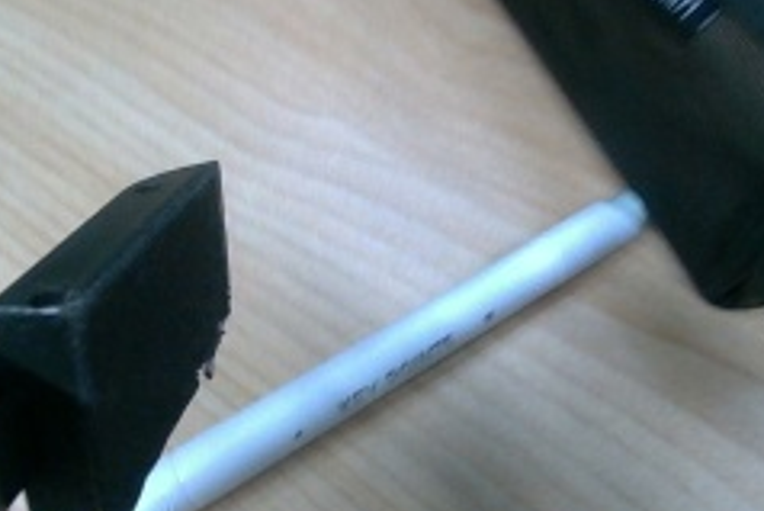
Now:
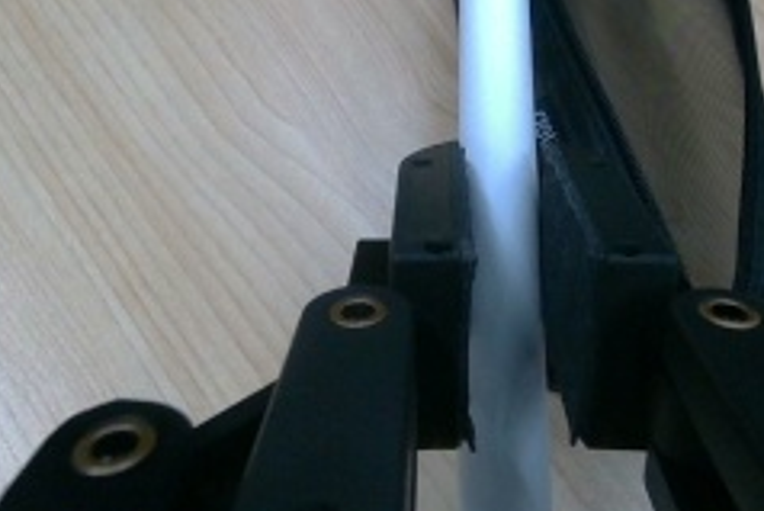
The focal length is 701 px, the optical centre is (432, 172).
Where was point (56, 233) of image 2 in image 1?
hidden
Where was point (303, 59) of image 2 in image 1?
[308, 46]
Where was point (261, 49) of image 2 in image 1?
[258, 50]
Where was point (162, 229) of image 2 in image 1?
hidden
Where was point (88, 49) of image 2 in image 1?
[62, 109]
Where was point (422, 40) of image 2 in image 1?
out of view
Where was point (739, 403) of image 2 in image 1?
on the gripper
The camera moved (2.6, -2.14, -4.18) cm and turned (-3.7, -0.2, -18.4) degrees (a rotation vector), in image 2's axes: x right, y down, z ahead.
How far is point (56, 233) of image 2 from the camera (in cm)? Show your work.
Same point in image 1: hidden, so can't triangulate
Depth ≈ 20.8 cm
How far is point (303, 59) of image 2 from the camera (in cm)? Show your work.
Same point in image 1: (308, 46)
Lens distortion: small
With the camera's turn undone = (308, 46) rotated by (3.7, 0.2, 18.4) degrees = (363, -34)
Parallax in y = -34 − 59 = -93 px
Pixels from centre = -34 − 172 = -206 px
Depth = (focal length × move down − pixels from centre × move ahead) ÷ parallax = (701 × (-2.14) − (-206) × (-4.18)) ÷ (-93) = (-1500.14 − 861.08) ÷ (-93) = -2361.22 ÷ (-93) = 25.4 cm
